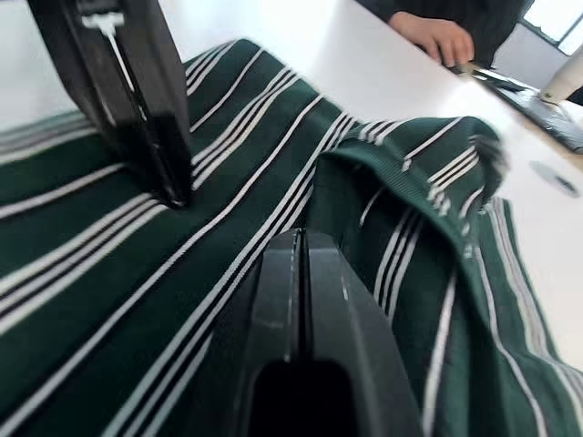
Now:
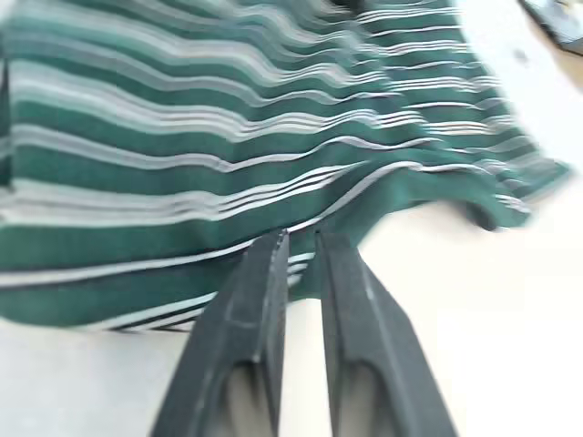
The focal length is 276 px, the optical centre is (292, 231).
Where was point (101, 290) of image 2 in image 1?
moved
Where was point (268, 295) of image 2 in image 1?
on the gripper
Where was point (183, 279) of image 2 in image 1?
moved
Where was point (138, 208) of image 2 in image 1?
out of view
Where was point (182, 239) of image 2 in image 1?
moved
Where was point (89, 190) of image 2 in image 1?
out of view
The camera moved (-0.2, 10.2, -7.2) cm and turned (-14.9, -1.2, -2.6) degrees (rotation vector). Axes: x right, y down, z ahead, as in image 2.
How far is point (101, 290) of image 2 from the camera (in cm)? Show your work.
Same point in image 1: it moved, so can't triangulate
Depth by eye ≈ 9.8 cm
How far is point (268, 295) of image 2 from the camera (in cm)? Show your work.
Same point in image 1: it moves with the camera, so can't triangulate
Depth by eye ≈ 5.8 cm
